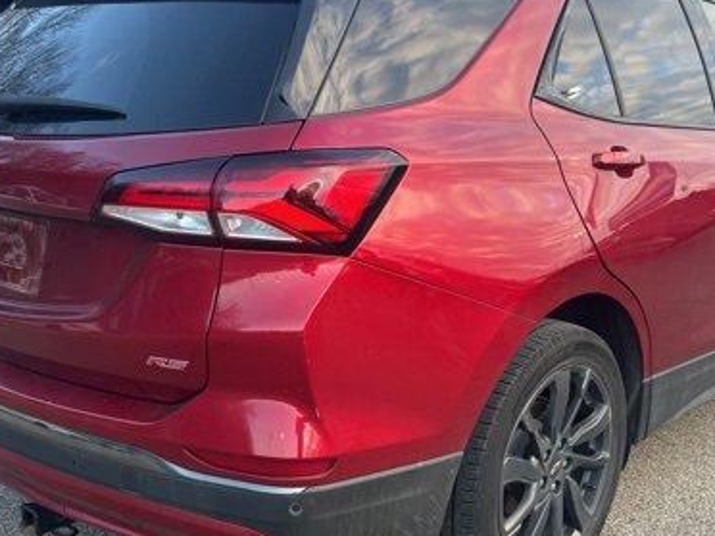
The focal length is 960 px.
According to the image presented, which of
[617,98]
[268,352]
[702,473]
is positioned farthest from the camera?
[702,473]

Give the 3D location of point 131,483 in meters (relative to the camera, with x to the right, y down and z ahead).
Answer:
(-0.50, 0.48, 2.20)

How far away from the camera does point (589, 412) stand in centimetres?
284

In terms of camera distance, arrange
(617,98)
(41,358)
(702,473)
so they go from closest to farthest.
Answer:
(41,358) → (617,98) → (702,473)

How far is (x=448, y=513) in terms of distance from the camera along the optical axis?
2.45 m

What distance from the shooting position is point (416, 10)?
7.89 ft

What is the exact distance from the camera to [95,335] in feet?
7.31

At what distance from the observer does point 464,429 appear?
2344 mm

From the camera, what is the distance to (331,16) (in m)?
2.23

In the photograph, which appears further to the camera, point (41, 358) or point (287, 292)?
point (41, 358)

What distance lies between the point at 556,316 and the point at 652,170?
59cm

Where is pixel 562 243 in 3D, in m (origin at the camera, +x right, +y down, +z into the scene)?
(0.54, -0.07, 2.52)

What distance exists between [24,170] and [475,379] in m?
1.18

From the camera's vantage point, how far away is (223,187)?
203 cm

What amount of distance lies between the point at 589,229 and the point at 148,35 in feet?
4.08

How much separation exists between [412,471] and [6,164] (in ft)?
4.00

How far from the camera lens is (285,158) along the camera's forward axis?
206 centimetres

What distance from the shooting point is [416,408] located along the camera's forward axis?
2.22m

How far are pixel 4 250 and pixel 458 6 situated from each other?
1.30 metres

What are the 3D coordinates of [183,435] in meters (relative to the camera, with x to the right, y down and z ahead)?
(-0.37, 0.36, 2.11)

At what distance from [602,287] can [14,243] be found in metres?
1.56

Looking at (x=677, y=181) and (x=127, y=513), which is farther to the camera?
(x=677, y=181)

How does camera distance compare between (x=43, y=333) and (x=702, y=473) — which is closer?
(x=43, y=333)
